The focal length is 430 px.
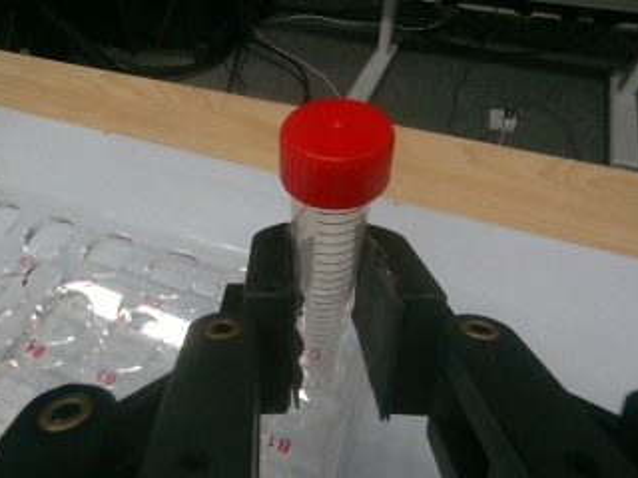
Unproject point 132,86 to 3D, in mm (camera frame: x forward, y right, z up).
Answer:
(362, -162, 132)

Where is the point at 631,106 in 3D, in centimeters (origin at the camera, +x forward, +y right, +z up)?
(132.7, 89.9, 38.5)

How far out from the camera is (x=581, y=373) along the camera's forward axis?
190 mm

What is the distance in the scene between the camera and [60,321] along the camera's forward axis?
121mm

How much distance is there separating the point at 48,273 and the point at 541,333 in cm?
20.0

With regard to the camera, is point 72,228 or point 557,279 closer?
point 72,228

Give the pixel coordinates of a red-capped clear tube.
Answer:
(335, 150)

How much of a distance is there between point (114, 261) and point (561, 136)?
4.635 ft

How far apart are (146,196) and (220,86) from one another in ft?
4.351

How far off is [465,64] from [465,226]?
1.501m

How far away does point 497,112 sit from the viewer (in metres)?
1.342

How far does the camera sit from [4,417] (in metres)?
0.103

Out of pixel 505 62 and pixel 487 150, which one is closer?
pixel 487 150

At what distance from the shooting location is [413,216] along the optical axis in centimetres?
24.5

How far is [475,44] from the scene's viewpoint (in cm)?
163.2

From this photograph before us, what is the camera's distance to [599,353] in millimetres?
197

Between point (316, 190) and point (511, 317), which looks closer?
point (316, 190)

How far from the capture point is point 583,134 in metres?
1.302
